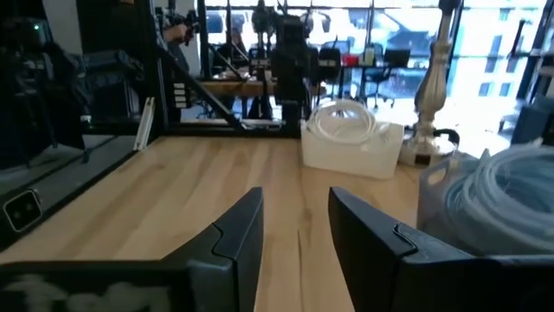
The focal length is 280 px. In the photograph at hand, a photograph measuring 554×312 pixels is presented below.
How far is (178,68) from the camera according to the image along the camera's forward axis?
0.708 meters

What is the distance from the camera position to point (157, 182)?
0.513 m

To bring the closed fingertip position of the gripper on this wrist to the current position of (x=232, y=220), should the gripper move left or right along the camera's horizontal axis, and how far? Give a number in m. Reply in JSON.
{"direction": "left", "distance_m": 0.022}

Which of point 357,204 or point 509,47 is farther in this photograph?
point 509,47

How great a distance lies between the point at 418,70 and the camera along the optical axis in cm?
406.4

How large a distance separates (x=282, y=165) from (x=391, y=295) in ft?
1.712

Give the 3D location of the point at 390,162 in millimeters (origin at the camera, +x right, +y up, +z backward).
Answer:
(208, -14, -508)

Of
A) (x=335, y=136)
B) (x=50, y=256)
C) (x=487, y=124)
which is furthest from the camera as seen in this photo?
(x=487, y=124)

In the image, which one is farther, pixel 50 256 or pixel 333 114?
pixel 333 114

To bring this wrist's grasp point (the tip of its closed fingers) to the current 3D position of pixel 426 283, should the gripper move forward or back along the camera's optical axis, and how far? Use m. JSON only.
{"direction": "back", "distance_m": 0.054}

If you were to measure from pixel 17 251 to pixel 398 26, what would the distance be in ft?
15.858

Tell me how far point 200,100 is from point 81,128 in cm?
33.7

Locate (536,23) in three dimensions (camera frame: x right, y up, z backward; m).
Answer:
(3.333, 1.668, -3.578)

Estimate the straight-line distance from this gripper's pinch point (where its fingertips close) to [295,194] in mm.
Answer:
371

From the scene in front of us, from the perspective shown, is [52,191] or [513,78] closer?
[52,191]

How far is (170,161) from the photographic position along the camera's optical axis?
1.986 feet

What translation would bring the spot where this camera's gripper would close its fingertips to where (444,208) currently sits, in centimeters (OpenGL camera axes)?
(19.7, -4.8, -23.5)

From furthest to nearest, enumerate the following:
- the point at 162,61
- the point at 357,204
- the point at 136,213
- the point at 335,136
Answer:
the point at 162,61, the point at 335,136, the point at 136,213, the point at 357,204

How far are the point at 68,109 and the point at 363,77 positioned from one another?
3964 millimetres

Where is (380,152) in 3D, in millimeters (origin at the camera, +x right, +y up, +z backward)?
(188, 5, -506)

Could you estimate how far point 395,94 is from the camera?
4.210m

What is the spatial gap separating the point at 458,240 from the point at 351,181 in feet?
0.682

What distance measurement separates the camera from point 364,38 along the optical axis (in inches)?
168.82

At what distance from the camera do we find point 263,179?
528 millimetres

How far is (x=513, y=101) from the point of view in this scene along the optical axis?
3.882m

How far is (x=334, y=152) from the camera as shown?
21.36 inches

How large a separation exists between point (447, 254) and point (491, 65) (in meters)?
5.090
